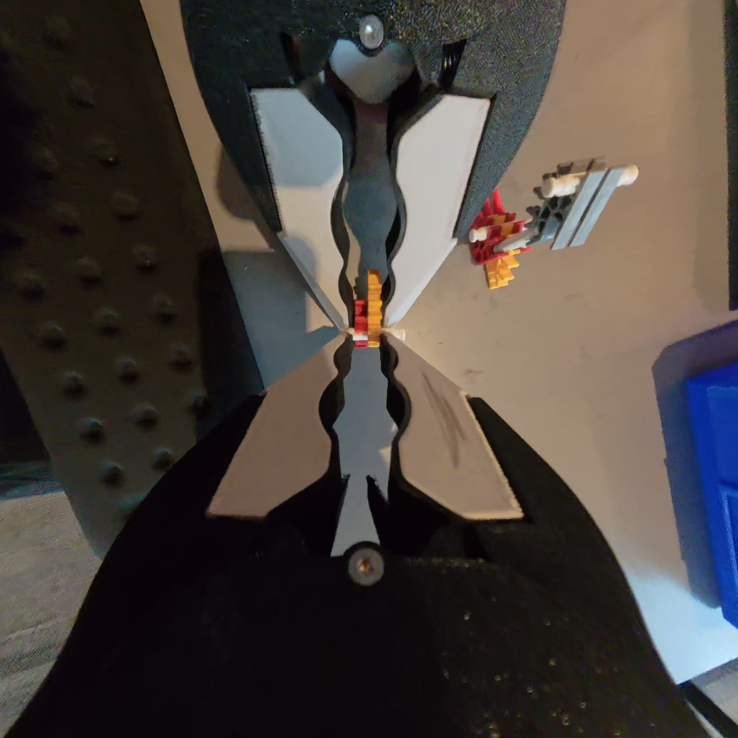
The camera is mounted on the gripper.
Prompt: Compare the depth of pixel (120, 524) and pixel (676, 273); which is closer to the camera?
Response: Pixel (120, 524)

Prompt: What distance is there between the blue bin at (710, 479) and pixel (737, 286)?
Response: 127 mm

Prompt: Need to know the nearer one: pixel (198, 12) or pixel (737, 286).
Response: Pixel (198, 12)

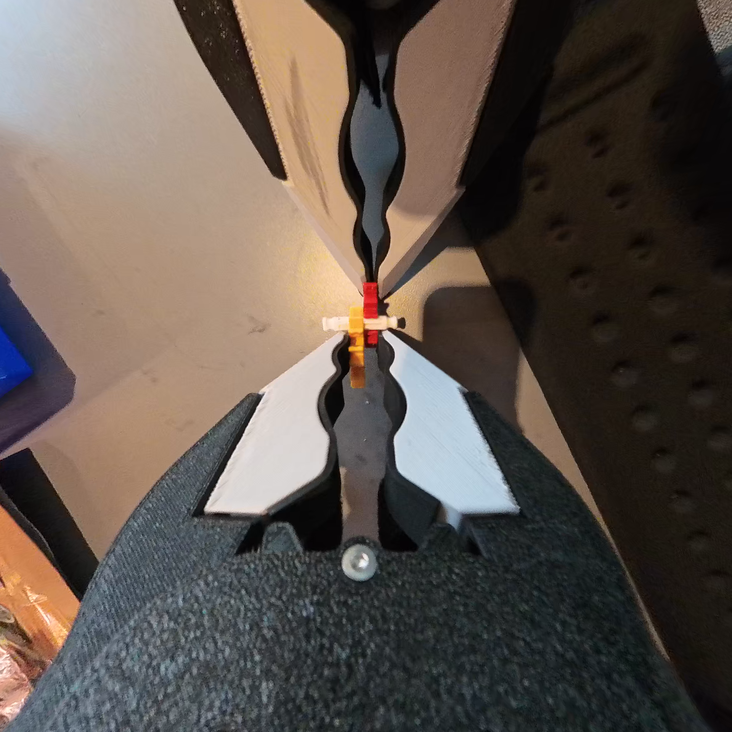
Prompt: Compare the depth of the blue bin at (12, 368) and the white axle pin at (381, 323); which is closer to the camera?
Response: The white axle pin

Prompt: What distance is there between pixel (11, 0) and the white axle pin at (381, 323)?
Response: 240 mm

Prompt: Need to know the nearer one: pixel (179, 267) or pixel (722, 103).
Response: Pixel (722, 103)

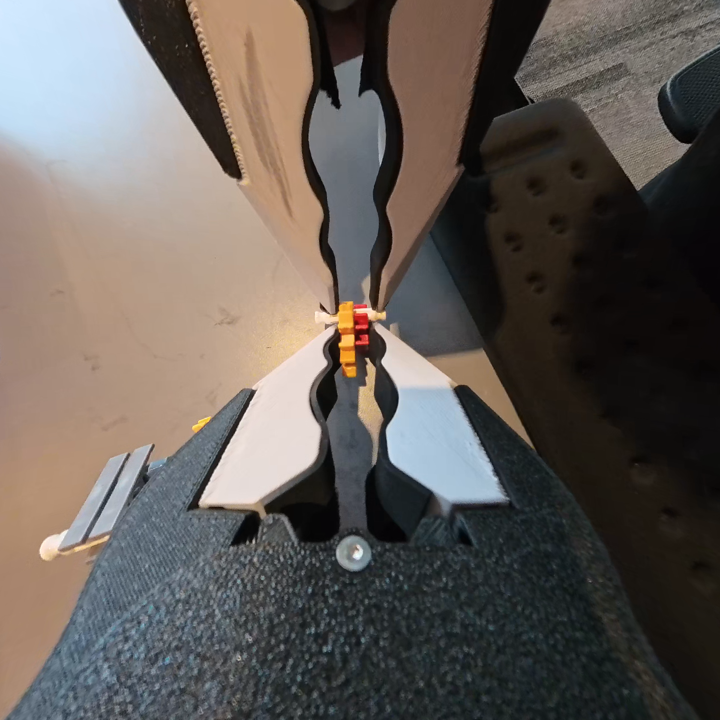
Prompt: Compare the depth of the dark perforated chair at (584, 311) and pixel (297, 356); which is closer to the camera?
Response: Pixel (297, 356)

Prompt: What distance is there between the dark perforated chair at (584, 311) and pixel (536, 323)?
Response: 22 mm

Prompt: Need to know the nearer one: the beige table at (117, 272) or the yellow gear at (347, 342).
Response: The yellow gear

